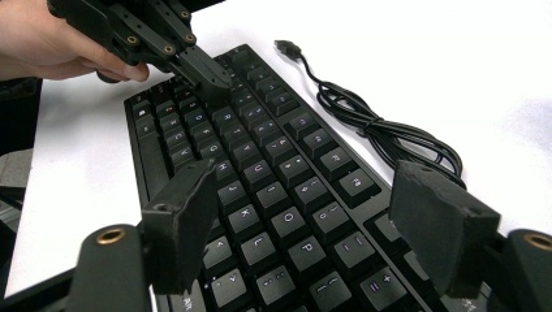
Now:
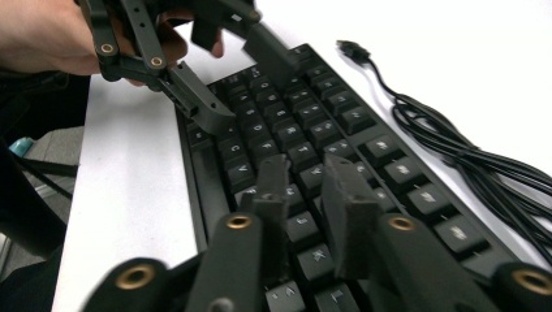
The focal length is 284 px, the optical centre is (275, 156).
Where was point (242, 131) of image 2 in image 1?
[185, 122]
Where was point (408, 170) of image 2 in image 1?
[321, 139]
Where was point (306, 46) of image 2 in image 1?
[246, 45]
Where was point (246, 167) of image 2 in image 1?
[187, 150]
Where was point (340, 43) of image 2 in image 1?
[276, 42]
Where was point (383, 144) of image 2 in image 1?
[303, 121]
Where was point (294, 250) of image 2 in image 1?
[226, 212]
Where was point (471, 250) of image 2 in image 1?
[367, 194]
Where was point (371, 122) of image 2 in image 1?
[296, 105]
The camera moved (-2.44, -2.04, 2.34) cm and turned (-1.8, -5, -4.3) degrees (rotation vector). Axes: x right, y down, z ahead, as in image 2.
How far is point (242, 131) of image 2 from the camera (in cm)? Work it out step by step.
In image 1: (185, 122)
Lens distortion: small
Corrected for the turn = (185, 122) rotated by (1.8, 5, 4.3) degrees = (214, 108)
Parallax in x = 214 − 242 = -28 px
Pixels from centre = 214 − 275 = -61 px
Depth = (focal length × move right − pixels from centre × move ahead) ÷ parallax = (284 × (-2.44) − (-61) × 2.34) ÷ (-28) = (-692.96 − (-142.74)) ÷ (-28) = -550.22 ÷ (-28) = 19.7 cm
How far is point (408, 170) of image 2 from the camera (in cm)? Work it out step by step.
In image 1: (321, 139)
Lens distortion: small
Corrected for the turn = (321, 139) rotated by (1.8, 5, 4.3) degrees = (348, 134)
Parallax in x = 348 − 408 = -60 px
Pixels from centre = 348 − 275 = 73 px
Depth = (focal length × move right − pixels from centre × move ahead) ÷ parallax = (284 × (-2.44) − 73 × 2.34) ÷ (-60) = (-692.96 − 170.82) ÷ (-60) = -863.78 ÷ (-60) = 14.4 cm
